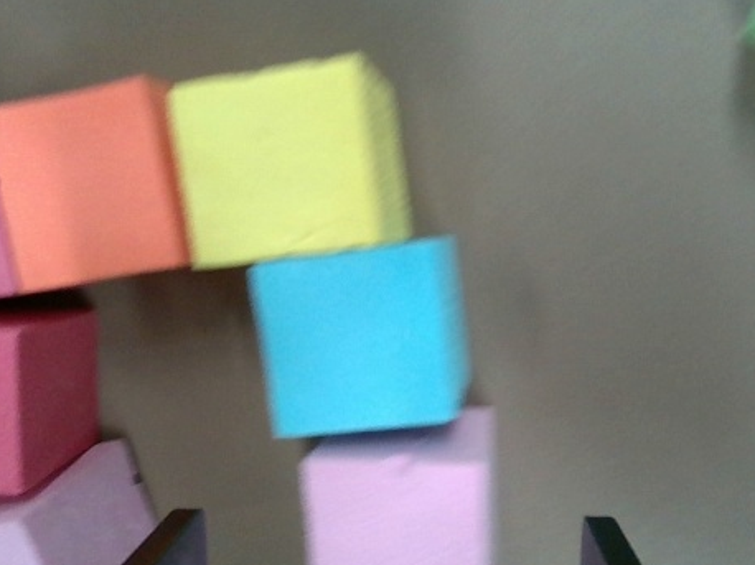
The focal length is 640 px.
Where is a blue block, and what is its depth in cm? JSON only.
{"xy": [361, 328], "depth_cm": 20.4}
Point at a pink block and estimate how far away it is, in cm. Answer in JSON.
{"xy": [394, 501], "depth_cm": 20.2}
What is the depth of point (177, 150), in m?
0.215
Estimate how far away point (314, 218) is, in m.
0.201
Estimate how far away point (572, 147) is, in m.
0.245
